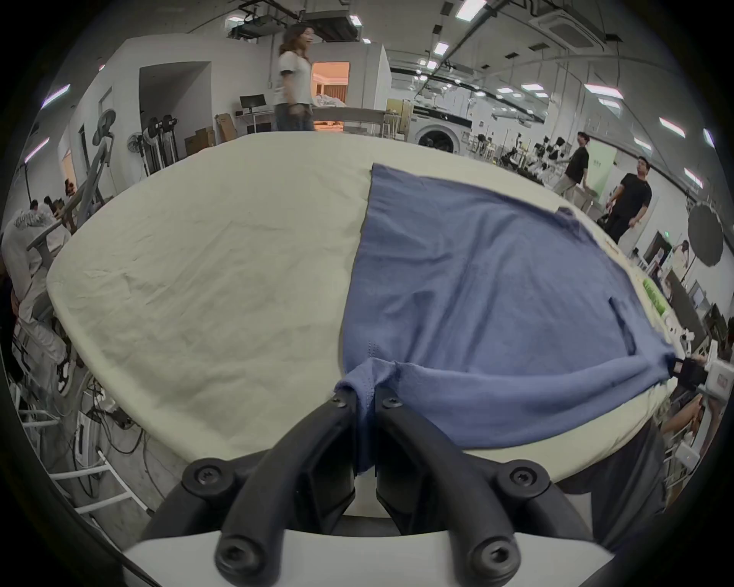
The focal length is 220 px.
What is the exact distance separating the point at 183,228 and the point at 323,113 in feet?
6.873

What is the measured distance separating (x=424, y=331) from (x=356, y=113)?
85.56 inches

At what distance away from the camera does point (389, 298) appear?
164mm

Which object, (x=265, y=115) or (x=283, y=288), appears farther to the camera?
(x=265, y=115)

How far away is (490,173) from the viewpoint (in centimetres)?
65.9

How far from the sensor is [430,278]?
0.608 ft

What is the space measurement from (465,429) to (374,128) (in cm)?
714.9

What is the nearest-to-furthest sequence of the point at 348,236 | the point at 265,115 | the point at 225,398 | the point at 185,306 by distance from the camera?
the point at 225,398, the point at 185,306, the point at 348,236, the point at 265,115

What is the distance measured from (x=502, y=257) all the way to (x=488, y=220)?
3.84 inches

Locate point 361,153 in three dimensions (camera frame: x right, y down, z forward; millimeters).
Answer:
(-17, -386, 514)

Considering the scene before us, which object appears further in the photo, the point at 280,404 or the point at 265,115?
the point at 265,115

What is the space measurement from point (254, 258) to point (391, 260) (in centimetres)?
12.2

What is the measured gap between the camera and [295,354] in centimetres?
12.4

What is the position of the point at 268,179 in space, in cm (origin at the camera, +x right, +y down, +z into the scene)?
(-16.9, -19.7, 31.2)

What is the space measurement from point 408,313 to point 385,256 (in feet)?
0.206

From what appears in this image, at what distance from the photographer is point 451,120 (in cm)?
149.2

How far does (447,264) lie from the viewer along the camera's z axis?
200mm

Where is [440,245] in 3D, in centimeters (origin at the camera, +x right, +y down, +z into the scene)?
(7.9, -5.2, 22.2)

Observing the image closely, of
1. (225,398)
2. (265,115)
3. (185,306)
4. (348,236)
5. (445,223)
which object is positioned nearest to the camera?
(225,398)

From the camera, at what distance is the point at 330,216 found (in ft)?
0.771

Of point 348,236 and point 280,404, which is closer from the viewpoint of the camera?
point 280,404

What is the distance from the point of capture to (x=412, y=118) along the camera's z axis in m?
1.544

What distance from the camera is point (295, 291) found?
15.3cm
